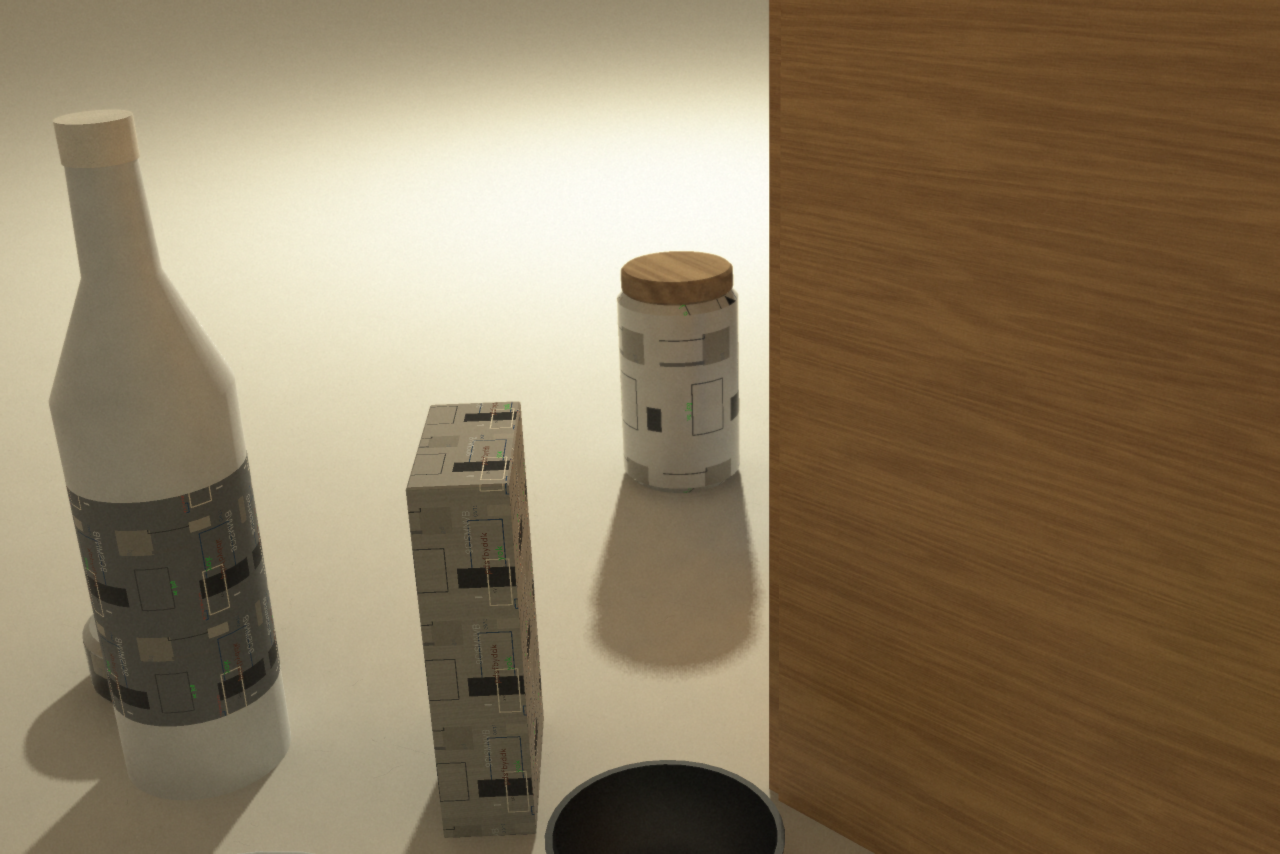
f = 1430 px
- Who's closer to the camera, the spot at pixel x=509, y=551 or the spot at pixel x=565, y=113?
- the spot at pixel x=509, y=551
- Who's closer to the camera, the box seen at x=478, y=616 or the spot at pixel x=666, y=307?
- the box seen at x=478, y=616
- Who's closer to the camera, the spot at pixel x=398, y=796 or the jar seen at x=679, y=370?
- the spot at pixel x=398, y=796
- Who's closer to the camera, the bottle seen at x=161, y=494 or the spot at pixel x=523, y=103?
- the bottle seen at x=161, y=494
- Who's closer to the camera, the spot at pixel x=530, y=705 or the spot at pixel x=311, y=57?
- the spot at pixel x=530, y=705
